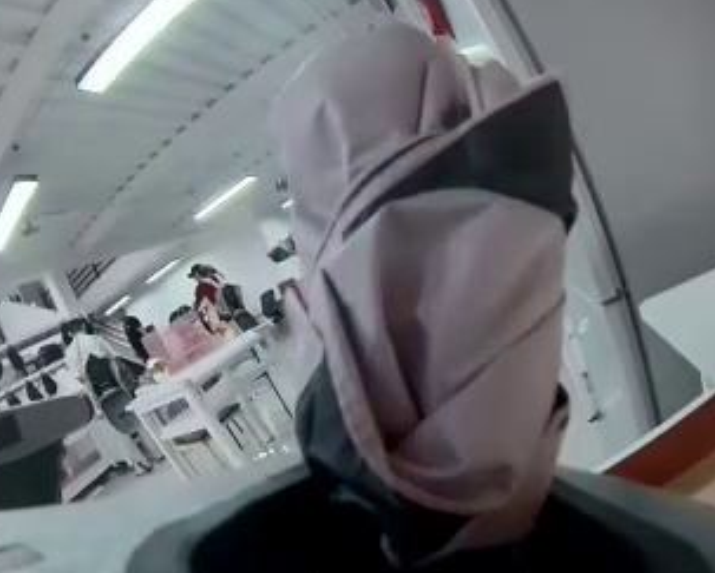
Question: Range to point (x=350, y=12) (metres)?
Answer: 2.730

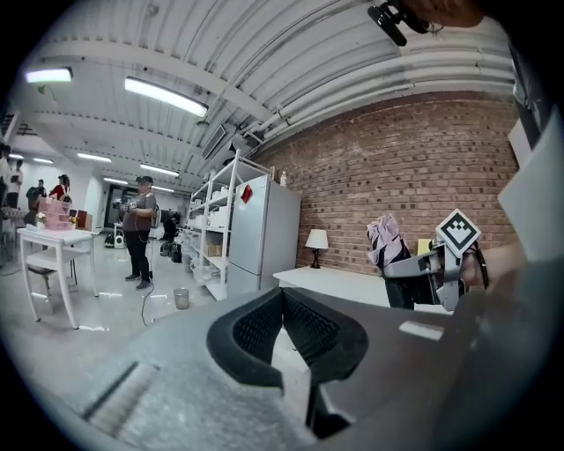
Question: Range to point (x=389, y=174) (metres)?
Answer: 0.961

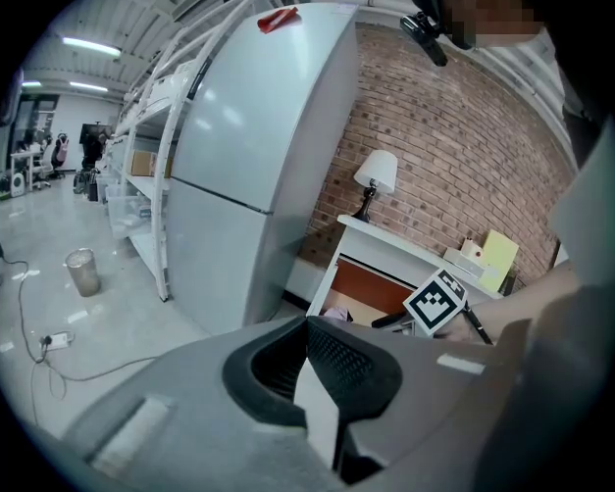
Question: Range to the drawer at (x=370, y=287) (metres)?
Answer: 0.416

